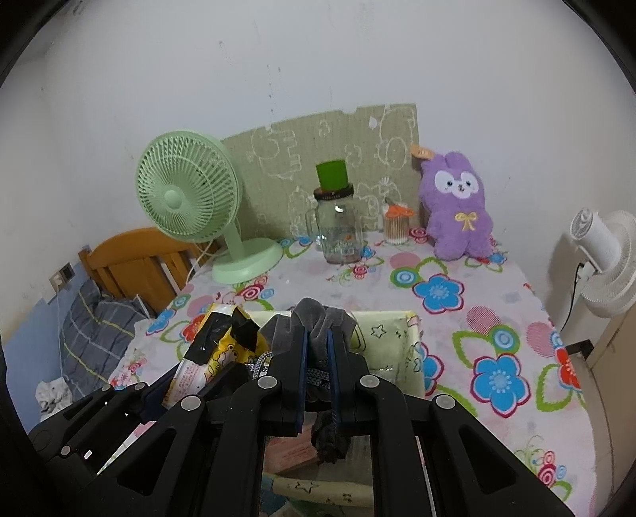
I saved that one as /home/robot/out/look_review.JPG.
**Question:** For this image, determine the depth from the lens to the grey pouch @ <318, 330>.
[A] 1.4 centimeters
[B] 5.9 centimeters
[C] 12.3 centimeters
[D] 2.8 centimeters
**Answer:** C

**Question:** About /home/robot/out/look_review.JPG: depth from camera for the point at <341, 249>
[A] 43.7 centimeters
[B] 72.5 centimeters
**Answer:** A

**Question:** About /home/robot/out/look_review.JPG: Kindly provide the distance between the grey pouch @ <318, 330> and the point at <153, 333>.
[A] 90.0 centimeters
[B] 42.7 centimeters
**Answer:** B

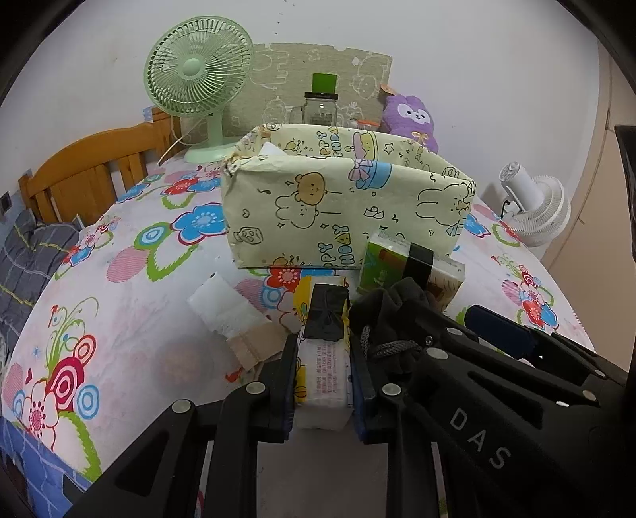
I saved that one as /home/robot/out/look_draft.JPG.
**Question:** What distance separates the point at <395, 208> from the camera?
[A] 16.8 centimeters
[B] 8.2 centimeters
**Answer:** A

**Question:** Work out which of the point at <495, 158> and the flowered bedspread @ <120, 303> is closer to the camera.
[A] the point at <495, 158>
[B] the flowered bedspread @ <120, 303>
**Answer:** B

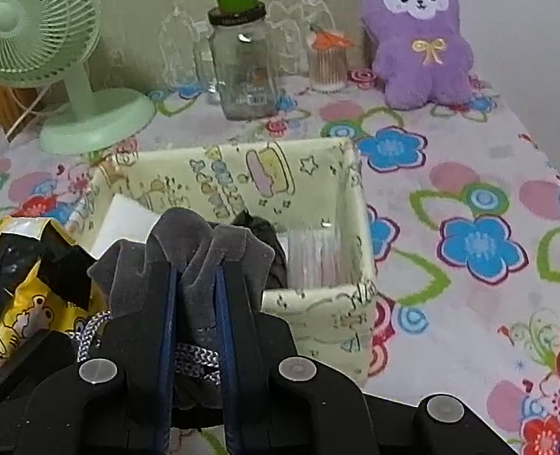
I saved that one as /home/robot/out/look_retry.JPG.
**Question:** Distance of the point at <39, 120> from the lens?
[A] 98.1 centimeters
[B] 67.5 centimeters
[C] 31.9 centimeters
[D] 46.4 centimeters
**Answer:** B

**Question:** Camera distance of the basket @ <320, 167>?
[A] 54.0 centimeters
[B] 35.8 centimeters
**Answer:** B

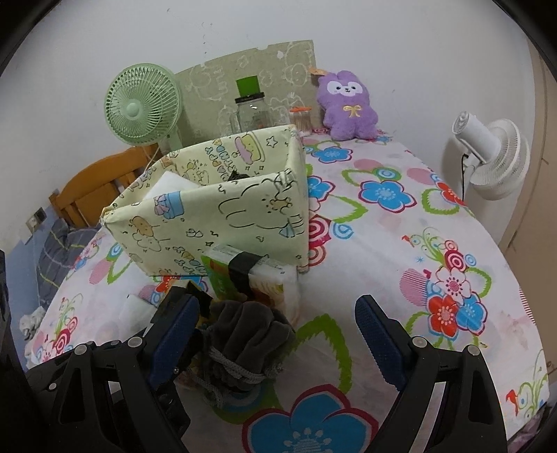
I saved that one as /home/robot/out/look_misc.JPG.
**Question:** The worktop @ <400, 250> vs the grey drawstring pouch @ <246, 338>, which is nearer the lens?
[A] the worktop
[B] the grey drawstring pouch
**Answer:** B

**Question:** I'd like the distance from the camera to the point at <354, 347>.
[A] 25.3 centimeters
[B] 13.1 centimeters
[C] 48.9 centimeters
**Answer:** B

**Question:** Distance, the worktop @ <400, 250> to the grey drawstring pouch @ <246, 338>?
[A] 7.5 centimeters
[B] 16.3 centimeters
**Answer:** B

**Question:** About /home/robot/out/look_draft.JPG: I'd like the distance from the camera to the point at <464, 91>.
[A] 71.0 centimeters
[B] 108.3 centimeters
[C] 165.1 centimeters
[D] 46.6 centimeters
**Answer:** D

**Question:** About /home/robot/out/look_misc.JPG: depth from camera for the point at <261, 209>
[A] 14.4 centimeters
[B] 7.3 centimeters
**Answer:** A

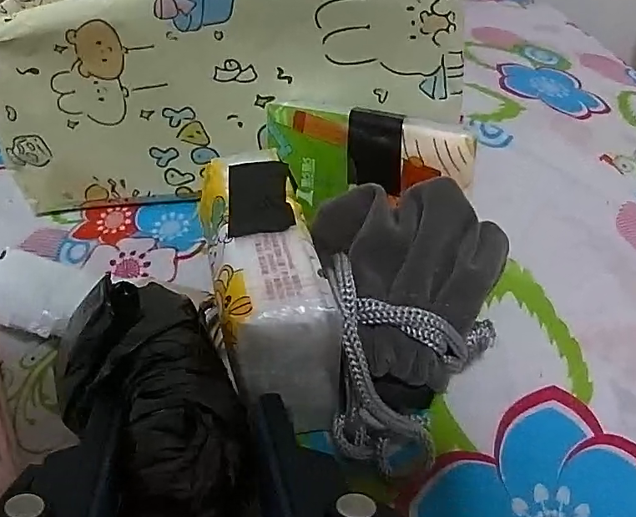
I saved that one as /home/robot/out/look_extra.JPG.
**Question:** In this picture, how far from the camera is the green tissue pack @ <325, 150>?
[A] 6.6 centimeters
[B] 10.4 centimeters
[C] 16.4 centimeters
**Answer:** C

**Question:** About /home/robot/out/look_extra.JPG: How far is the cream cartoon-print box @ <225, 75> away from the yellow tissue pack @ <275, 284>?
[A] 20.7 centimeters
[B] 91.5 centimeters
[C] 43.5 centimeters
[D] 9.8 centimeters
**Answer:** D

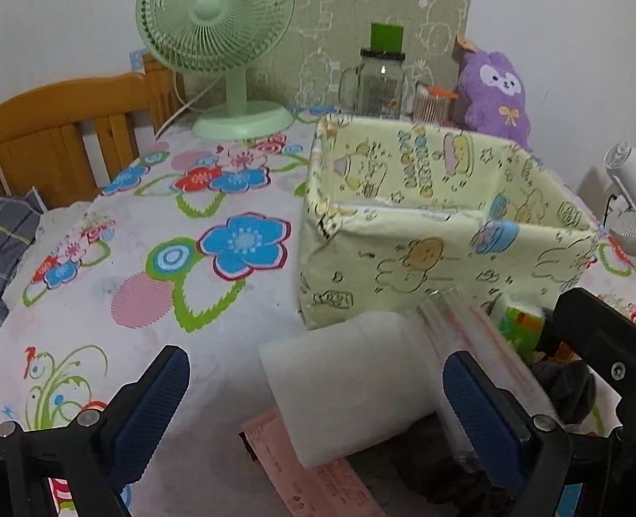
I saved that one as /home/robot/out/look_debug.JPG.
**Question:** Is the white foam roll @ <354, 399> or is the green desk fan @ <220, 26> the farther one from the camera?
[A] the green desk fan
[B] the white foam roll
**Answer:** A

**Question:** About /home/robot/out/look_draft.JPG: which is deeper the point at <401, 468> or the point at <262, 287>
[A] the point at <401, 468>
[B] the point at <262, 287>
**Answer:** B

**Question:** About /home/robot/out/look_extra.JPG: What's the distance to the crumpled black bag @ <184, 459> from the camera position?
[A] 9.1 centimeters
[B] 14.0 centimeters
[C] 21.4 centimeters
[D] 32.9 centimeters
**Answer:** A

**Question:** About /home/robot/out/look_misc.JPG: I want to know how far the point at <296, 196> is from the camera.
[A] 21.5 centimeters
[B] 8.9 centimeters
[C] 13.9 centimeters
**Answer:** C

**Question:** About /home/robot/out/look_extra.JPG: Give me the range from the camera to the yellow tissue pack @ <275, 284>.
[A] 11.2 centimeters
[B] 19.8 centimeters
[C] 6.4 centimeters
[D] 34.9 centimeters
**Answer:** A

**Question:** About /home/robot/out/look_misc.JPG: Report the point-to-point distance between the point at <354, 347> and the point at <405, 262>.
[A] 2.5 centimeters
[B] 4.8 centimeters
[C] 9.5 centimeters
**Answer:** C

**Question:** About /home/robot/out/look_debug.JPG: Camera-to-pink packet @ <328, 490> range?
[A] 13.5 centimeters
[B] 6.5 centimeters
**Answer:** A

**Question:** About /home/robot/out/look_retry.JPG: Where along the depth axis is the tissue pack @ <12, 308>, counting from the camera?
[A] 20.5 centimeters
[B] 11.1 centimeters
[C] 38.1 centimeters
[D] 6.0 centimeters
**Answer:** B

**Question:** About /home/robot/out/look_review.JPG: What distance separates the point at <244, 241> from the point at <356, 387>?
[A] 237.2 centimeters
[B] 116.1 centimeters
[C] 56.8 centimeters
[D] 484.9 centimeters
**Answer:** C

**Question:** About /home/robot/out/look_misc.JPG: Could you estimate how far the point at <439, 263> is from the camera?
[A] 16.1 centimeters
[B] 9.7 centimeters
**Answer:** A

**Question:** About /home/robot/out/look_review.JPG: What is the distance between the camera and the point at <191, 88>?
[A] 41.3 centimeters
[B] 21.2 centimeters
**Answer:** A

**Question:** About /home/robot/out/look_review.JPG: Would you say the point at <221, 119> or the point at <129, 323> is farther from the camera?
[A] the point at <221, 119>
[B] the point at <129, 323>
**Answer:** B

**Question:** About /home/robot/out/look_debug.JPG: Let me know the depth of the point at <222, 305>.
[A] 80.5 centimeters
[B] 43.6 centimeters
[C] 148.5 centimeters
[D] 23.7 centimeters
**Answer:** D

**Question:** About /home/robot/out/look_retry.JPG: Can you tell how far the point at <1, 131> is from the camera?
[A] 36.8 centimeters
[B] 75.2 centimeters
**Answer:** B

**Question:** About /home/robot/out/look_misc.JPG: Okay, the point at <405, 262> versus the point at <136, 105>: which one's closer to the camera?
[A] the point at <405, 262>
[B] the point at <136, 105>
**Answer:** A

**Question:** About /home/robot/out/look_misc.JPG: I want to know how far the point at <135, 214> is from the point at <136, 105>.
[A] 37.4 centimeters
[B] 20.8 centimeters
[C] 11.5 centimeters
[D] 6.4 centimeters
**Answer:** A

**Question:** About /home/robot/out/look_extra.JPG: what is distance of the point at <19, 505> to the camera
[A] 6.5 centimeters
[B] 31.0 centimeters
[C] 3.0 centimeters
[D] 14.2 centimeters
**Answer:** A

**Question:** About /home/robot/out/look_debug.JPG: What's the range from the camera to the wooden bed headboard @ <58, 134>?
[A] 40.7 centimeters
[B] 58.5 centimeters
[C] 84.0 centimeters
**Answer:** B

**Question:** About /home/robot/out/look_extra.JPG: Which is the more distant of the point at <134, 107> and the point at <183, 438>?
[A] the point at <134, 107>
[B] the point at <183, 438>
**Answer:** A

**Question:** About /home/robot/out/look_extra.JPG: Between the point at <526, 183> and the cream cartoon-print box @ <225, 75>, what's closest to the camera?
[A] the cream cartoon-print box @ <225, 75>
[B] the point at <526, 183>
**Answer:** A

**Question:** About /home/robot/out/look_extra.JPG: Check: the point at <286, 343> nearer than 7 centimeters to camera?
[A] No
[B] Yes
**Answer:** A

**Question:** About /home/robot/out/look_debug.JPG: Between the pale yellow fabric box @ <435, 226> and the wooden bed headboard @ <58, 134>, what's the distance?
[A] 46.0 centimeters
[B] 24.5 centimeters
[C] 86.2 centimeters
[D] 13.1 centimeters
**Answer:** C

